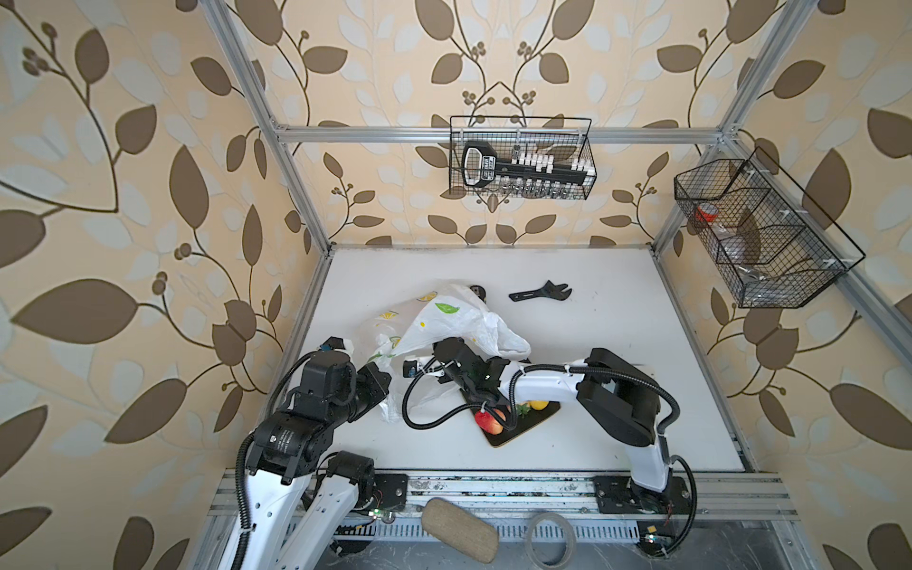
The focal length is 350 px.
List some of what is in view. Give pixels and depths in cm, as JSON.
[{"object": "black socket set holder", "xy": [481, 164], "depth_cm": 85.6}, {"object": "beige sponge block", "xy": [449, 522], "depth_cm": 68.9}, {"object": "black adjustable wrench", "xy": [560, 292], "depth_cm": 109.5}, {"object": "grey tape roll", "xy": [568, 531], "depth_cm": 72.2}, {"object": "clear bottle red cap", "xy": [748, 274], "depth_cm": 73.3}]
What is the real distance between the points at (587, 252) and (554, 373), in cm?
76.4
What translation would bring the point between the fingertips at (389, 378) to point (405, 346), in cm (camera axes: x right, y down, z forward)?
2.5, -5.5, 4.7
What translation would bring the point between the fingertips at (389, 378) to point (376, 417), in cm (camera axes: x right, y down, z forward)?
-0.9, 5.5, -6.2
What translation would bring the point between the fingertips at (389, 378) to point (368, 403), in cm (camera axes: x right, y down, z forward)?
-1.1, 1.3, -10.8
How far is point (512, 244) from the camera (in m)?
1.27
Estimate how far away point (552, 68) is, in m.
0.83
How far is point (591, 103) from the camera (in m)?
0.88
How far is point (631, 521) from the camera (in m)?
0.72
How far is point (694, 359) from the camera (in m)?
0.96
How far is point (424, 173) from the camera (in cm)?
103.5
